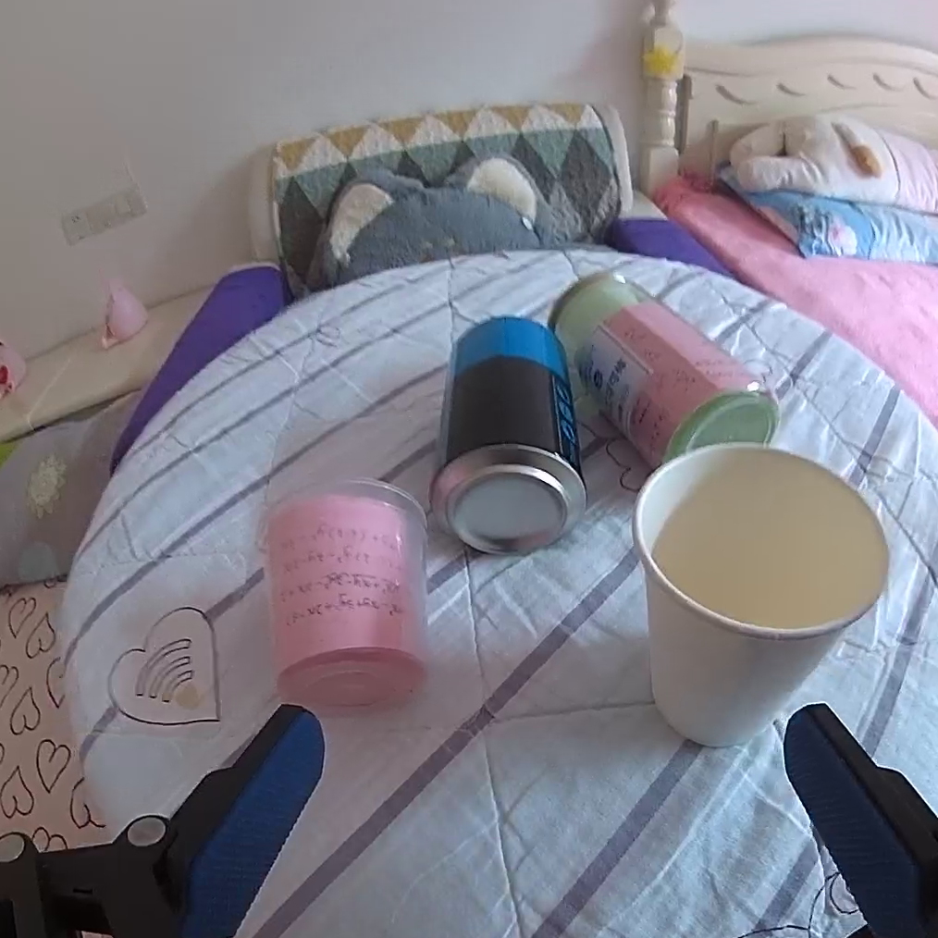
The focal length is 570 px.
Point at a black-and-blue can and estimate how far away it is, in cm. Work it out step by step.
Location: (508, 487)
Opposite edges: (440, 434), (577, 434)
Apparent span = 577 − 440 = 137 px
Actual span ≈ 5.7 cm
Distance = focal length × actual span / apparent span = 570 × 5.7 / 137 = 23.7 cm
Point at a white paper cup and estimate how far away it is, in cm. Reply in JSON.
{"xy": [771, 558], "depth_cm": 16.9}
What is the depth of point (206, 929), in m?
0.06
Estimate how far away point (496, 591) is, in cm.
23.9
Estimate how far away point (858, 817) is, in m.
0.07
